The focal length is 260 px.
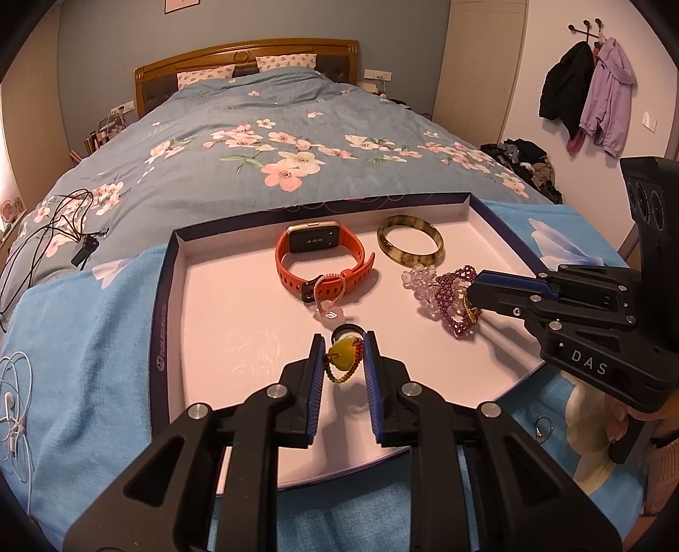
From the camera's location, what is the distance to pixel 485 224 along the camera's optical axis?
248 mm

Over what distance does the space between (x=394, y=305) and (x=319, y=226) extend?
0.272ft

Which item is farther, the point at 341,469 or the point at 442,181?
the point at 442,181

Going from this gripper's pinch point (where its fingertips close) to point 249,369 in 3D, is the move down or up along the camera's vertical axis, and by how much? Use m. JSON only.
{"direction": "down", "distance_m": 0.022}

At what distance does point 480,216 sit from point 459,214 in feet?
0.079

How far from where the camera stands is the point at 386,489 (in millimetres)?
99

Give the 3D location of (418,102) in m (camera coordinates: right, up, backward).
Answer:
(0.733, 1.661, -2.061)

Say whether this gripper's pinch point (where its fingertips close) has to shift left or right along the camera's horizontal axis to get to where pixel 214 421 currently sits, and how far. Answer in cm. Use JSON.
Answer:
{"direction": "left", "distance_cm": 4.0}

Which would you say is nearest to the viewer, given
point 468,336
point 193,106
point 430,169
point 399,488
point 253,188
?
point 399,488

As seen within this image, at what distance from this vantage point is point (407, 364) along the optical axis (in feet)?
0.500

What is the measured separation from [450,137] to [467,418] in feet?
3.472

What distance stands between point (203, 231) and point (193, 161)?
341 millimetres

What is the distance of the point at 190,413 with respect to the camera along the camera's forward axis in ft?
0.204

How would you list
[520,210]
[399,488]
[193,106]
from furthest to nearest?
[193,106] → [520,210] → [399,488]

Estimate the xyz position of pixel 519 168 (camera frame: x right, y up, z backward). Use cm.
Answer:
(105.3, 62.3, -120.1)

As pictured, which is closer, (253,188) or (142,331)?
(142,331)

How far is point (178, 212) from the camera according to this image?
13.26 inches

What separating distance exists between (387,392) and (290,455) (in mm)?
75

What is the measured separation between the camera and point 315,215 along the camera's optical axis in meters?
0.217

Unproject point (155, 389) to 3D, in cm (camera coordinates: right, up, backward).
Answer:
(-9.4, -5.8, -9.7)

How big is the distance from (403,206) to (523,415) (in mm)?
208

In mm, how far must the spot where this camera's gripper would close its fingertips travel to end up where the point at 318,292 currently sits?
48

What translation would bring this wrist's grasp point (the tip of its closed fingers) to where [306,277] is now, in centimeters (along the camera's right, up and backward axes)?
(-2.6, 3.2, -6.3)

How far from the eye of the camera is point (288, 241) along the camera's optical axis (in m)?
0.197

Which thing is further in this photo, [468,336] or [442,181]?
[442,181]

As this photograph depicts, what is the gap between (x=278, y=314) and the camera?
0.170 metres

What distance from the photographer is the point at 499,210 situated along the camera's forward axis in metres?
0.291
